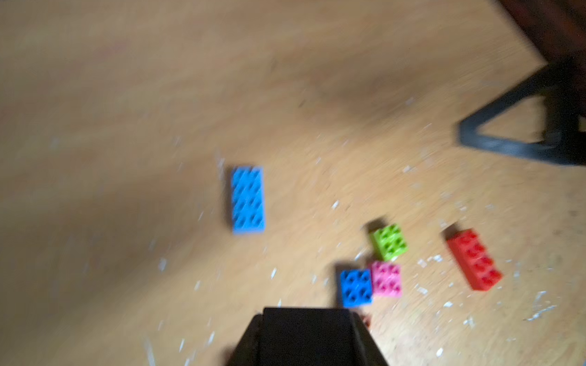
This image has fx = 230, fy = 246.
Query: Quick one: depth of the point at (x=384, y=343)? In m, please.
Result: 0.241 m
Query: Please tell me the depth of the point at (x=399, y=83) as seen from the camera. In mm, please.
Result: 369 mm
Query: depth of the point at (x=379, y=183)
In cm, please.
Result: 30.3 cm
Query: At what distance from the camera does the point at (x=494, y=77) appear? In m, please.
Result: 0.425 m
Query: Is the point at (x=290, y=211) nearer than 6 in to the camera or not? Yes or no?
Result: No
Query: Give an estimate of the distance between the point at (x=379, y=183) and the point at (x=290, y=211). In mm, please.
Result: 125 mm
